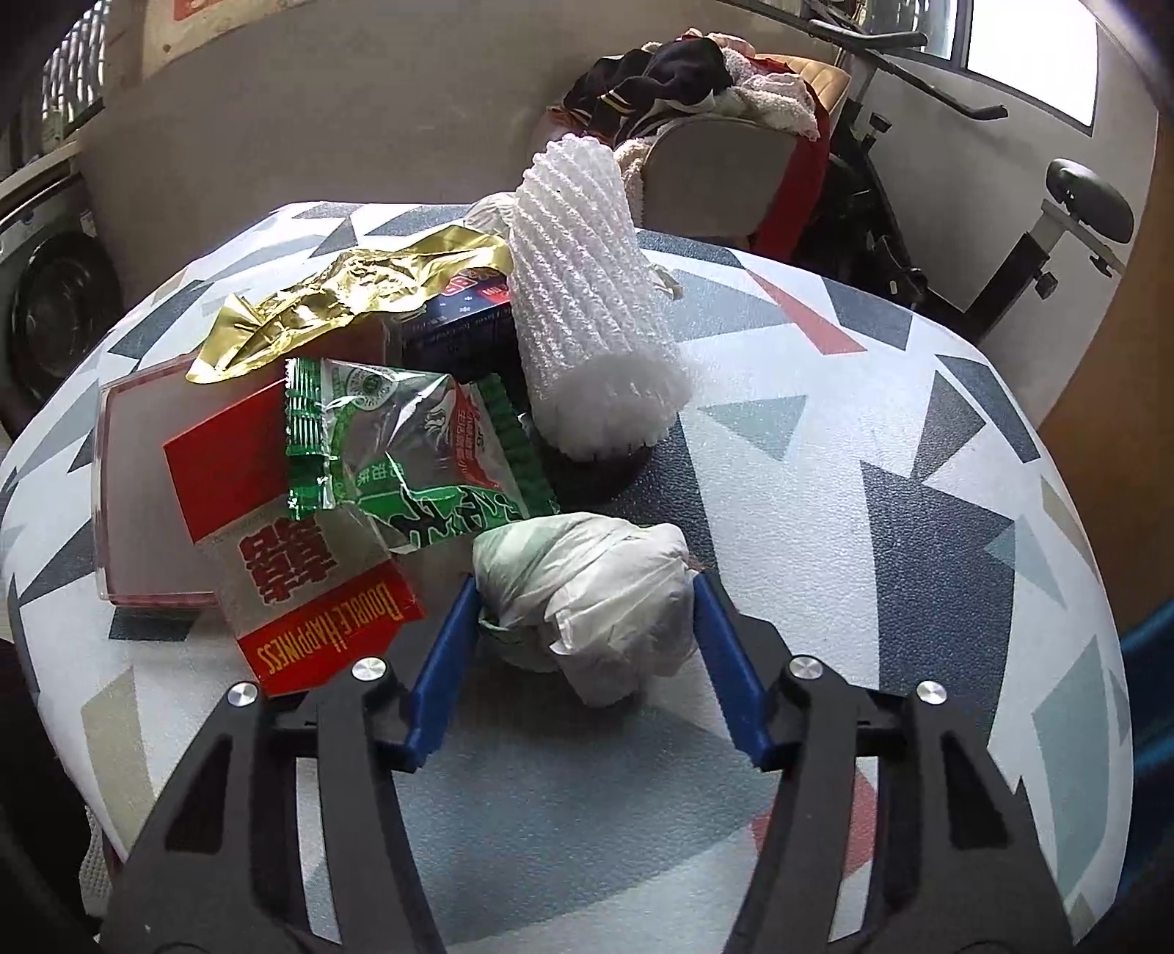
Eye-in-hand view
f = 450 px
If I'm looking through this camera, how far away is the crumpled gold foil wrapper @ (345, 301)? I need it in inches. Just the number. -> 5.0
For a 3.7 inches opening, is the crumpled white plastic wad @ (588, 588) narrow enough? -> Yep.
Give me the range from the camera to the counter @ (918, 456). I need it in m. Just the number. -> 0.203
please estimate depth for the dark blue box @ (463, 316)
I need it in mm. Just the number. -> 185
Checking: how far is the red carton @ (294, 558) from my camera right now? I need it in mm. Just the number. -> 102
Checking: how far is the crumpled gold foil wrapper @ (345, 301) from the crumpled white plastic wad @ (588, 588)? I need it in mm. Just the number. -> 119
